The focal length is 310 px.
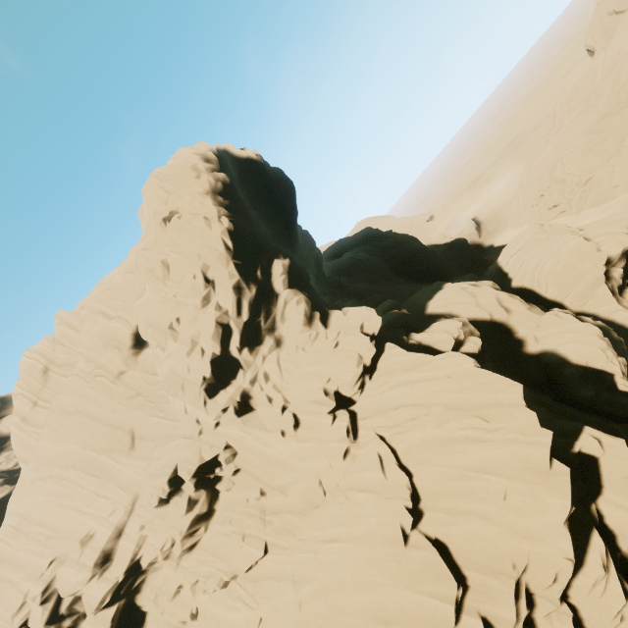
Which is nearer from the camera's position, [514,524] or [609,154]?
[514,524]

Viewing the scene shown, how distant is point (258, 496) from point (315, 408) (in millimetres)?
6806

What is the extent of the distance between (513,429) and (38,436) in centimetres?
3774

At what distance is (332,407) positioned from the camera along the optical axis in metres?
18.5

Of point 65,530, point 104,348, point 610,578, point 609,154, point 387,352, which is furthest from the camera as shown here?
point 609,154

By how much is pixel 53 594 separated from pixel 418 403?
84.5 ft

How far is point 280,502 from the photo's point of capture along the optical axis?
19109 mm

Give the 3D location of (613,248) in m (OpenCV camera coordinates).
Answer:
(27.16, -5.91, 28.45)

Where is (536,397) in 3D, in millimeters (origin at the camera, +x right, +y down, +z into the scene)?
(13968, 5273, 19734)

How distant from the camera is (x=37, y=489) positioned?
24.9 metres

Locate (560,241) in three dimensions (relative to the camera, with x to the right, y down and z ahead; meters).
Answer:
(23.98, -7.01, 30.52)

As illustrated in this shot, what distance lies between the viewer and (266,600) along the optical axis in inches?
676

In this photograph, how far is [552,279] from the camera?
31078mm

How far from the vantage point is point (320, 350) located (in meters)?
20.5

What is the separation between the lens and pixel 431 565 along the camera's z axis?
489 inches

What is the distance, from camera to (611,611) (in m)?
11.5

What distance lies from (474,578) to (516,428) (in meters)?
5.97

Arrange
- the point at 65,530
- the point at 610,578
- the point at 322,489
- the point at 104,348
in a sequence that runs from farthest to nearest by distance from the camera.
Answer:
1. the point at 104,348
2. the point at 65,530
3. the point at 322,489
4. the point at 610,578

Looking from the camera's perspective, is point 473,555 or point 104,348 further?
point 104,348

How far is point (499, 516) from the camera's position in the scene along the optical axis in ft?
40.6

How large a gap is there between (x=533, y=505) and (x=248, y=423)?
48.3 feet

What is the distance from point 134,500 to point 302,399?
14094 mm

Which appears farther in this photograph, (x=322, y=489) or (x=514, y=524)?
(x=322, y=489)
